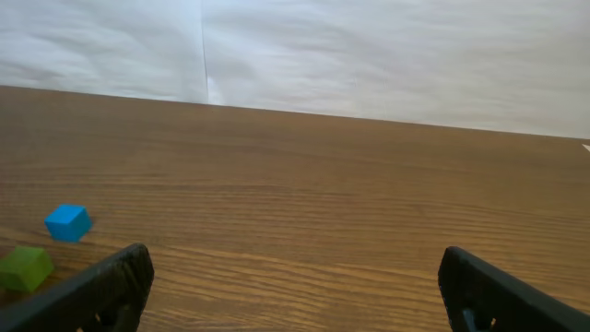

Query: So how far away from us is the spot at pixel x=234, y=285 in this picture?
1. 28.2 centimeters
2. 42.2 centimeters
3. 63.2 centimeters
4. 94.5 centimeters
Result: 1. 28.2 centimeters
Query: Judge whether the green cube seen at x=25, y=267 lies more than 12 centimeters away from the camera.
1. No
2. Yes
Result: 2. Yes
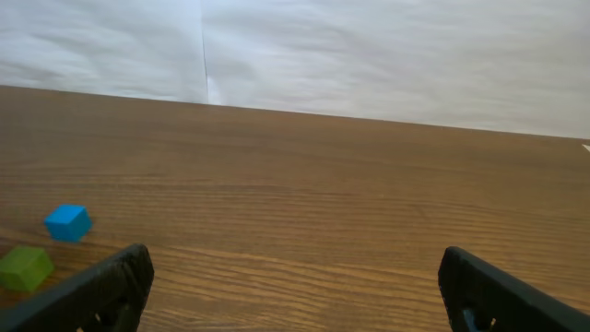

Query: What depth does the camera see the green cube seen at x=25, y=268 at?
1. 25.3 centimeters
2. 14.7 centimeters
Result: 1. 25.3 centimeters
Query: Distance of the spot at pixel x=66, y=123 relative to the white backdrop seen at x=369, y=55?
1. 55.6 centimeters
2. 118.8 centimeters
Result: 1. 55.6 centimeters
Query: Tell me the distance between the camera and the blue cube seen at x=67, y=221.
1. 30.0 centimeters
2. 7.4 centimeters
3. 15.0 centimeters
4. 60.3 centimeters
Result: 1. 30.0 centimeters
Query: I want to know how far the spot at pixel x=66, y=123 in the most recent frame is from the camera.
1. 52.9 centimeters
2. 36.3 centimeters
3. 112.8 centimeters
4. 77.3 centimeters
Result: 1. 52.9 centimeters
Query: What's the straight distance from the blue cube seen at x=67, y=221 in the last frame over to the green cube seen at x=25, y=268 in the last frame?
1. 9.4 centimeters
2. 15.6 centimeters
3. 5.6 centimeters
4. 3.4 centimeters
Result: 3. 5.6 centimeters
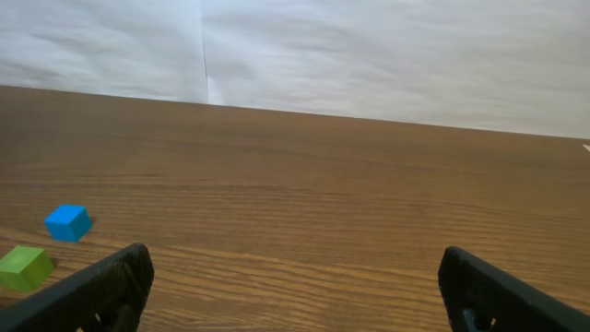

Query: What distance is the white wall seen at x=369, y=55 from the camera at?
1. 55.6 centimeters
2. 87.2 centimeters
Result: 1. 55.6 centimeters
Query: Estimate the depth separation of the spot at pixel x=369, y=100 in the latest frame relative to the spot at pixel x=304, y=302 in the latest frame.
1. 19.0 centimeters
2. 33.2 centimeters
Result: 2. 33.2 centimeters
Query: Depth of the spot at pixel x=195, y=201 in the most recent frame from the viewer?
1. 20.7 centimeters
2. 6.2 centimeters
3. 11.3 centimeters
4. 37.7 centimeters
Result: 4. 37.7 centimeters
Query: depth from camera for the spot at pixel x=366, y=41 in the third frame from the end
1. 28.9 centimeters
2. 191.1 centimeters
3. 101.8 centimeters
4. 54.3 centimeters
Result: 4. 54.3 centimeters
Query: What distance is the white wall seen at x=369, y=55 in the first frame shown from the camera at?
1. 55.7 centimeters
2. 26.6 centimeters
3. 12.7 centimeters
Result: 1. 55.7 centimeters
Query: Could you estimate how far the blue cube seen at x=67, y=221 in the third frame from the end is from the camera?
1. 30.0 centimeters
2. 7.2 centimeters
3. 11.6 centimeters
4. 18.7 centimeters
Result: 1. 30.0 centimeters
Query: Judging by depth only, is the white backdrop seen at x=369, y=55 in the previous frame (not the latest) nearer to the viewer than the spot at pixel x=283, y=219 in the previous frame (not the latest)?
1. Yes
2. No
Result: 2. No
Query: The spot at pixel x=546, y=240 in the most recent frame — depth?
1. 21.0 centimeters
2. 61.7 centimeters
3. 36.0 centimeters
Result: 3. 36.0 centimeters
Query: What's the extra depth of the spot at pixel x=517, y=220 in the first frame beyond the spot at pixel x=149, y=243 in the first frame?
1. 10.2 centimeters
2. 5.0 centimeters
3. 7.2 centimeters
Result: 3. 7.2 centimeters
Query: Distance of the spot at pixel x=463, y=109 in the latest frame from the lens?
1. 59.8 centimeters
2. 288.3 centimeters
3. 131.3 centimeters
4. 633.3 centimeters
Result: 1. 59.8 centimeters
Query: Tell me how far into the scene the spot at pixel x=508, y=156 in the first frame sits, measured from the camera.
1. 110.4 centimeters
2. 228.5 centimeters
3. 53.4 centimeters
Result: 3. 53.4 centimeters
